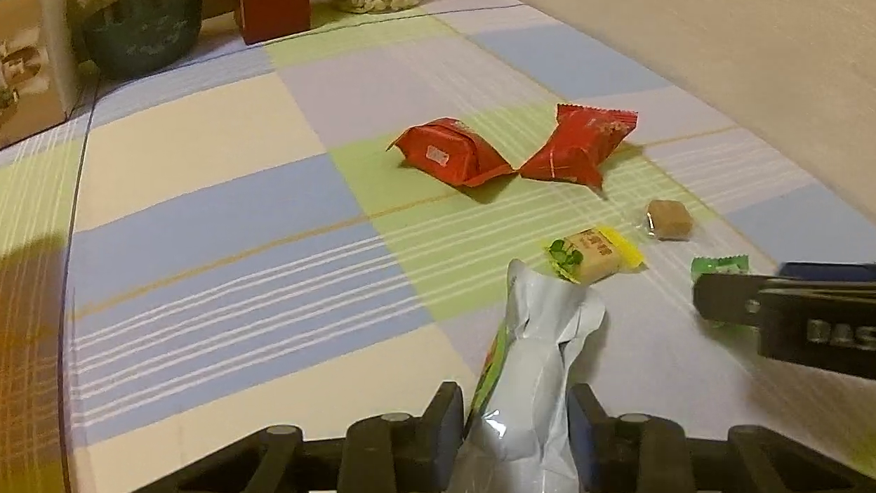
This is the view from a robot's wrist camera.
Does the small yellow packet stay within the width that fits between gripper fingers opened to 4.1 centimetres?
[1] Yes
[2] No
1

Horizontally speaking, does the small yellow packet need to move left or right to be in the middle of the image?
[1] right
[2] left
2

